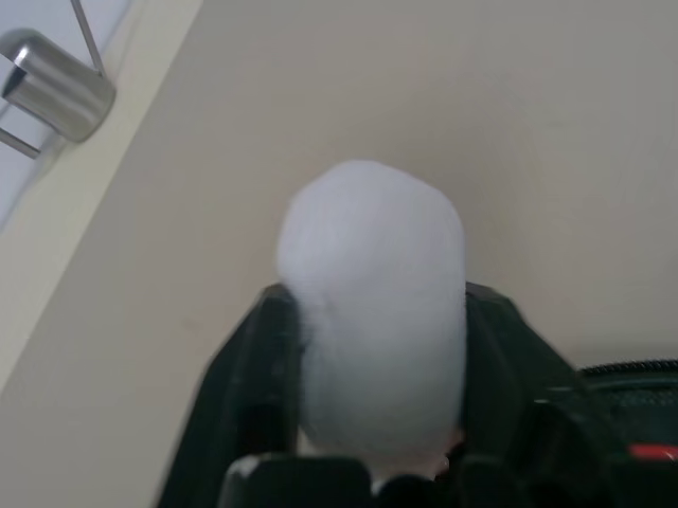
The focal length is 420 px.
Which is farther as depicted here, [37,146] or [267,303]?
[37,146]

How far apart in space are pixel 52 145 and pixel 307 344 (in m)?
0.58

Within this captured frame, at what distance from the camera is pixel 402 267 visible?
0.08 meters

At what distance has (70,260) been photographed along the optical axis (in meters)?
0.39

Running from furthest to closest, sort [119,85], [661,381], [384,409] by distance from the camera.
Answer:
1. [119,85]
2. [661,381]
3. [384,409]

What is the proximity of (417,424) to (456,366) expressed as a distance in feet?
0.04

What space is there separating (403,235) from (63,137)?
0.54 m

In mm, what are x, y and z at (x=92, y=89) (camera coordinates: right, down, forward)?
(-272, -184, 451)

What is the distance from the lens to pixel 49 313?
371mm

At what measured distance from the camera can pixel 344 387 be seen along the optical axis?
7.6cm

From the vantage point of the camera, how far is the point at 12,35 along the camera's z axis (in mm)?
411

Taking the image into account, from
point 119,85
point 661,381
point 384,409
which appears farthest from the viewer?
point 119,85

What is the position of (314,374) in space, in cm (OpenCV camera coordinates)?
(-0.5, 2.2, 7.8)

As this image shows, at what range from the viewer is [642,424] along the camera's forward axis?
0.347 ft

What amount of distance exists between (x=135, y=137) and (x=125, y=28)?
241mm

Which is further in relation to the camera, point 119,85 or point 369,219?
point 119,85

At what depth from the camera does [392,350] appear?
74mm

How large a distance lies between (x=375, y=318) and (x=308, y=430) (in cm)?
2.6

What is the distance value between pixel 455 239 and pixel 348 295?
2.7cm

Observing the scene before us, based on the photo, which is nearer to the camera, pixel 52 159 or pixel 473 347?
pixel 473 347

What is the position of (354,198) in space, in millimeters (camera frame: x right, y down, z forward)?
(3, -12, 84)

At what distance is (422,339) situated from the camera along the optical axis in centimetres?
7.4

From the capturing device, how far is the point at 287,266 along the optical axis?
0.282 feet
